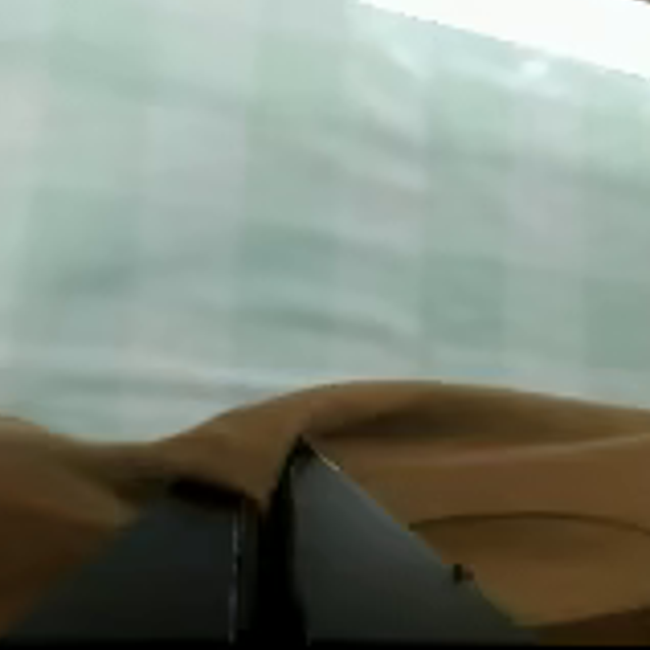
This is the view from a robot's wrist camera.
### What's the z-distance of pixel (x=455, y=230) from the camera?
40.1 cm

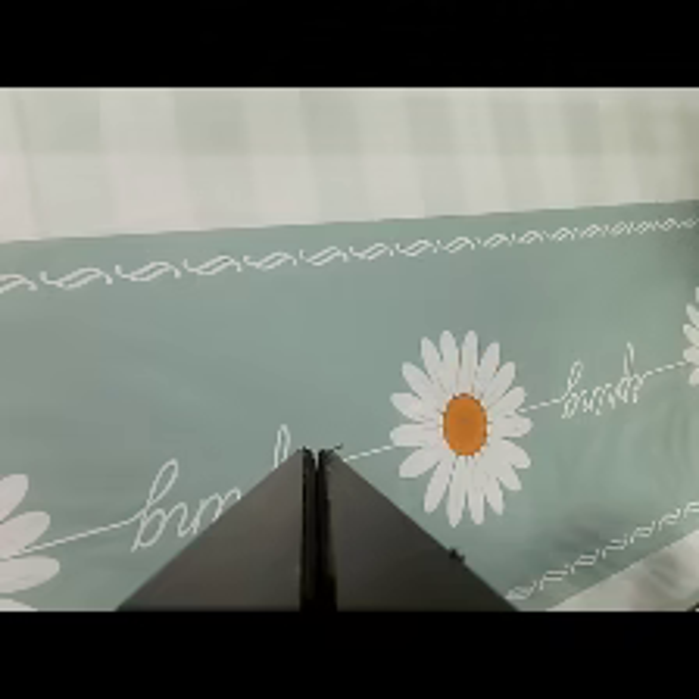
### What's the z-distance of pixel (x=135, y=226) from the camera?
36.0 cm

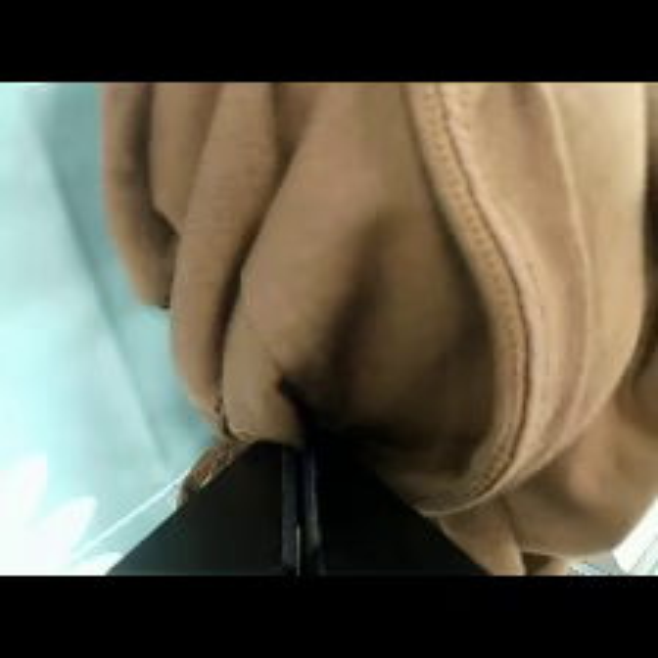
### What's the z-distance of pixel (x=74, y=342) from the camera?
17.4 cm

